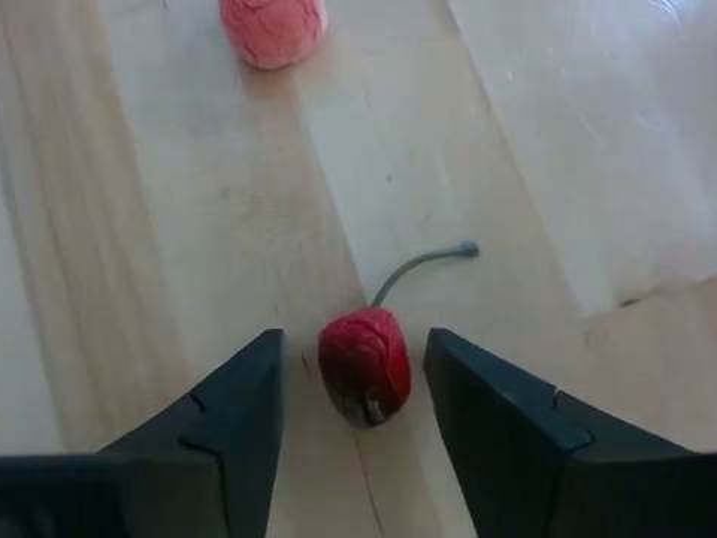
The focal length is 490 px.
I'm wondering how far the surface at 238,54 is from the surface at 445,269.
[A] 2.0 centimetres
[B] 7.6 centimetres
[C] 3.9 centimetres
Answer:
[B]
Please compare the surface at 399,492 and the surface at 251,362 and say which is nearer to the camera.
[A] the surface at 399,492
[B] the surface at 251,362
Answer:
[B]
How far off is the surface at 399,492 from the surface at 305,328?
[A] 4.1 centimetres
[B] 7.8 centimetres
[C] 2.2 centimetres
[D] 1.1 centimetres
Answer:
[A]
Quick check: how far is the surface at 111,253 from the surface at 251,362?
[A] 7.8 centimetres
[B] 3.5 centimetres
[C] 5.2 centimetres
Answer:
[C]
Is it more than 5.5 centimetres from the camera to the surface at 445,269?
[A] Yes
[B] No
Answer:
[A]
